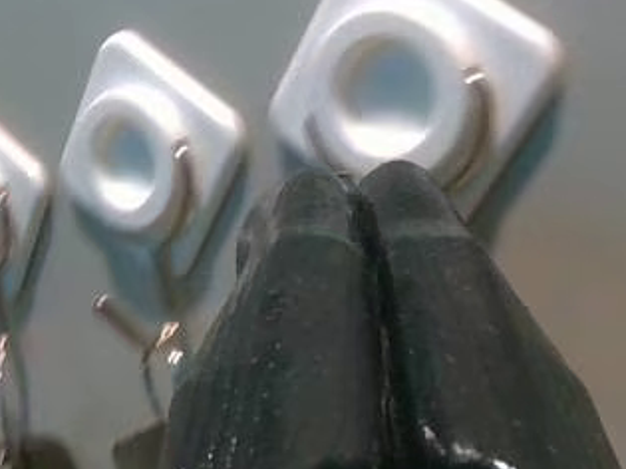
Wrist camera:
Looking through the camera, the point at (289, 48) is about 138mm away.
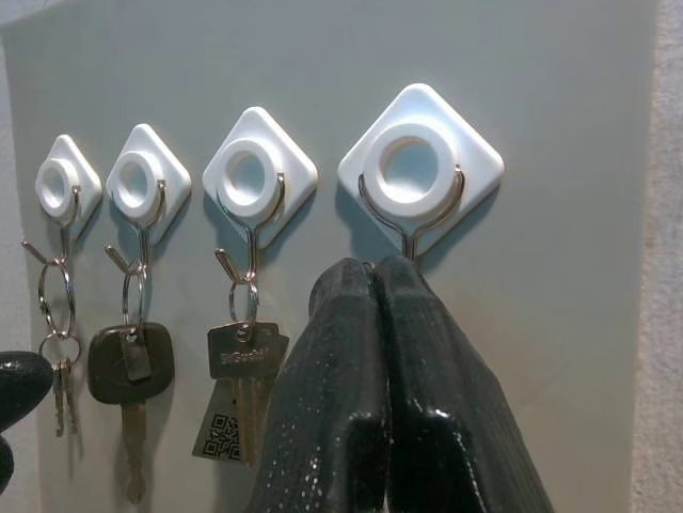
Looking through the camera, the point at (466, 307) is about 126mm away.
